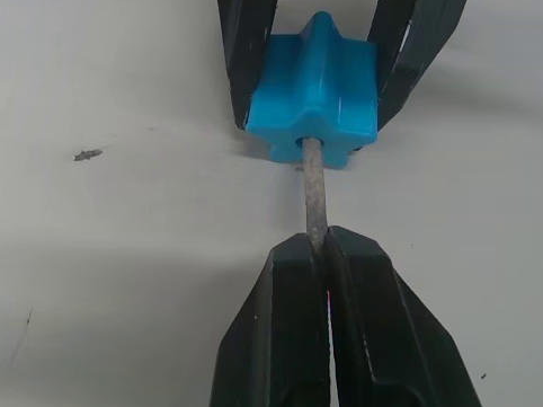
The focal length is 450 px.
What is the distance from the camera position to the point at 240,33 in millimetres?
99

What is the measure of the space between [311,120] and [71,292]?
70 millimetres

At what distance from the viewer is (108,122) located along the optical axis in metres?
0.122

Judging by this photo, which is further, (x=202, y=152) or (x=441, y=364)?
(x=202, y=152)

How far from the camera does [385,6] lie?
0.111 metres

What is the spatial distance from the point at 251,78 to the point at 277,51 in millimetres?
12

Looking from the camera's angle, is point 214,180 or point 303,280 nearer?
point 303,280

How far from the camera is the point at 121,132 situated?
0.122 metres

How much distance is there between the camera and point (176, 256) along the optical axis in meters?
0.112

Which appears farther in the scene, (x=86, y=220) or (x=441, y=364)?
(x=86, y=220)

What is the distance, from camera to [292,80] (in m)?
0.108

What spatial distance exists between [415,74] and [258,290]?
0.066m

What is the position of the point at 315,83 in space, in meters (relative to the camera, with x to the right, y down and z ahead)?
(0.010, -0.027, 0.102)

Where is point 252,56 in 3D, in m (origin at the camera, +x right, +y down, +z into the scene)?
(-0.004, -0.034, 0.103)

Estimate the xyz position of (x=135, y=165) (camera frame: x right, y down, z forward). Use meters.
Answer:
(-0.036, -0.010, 0.119)

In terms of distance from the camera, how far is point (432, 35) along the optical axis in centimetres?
10.2

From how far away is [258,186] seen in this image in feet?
0.399

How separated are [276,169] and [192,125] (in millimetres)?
27

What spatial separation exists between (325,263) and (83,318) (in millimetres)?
60

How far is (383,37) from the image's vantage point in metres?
0.111

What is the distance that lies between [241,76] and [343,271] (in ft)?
0.182
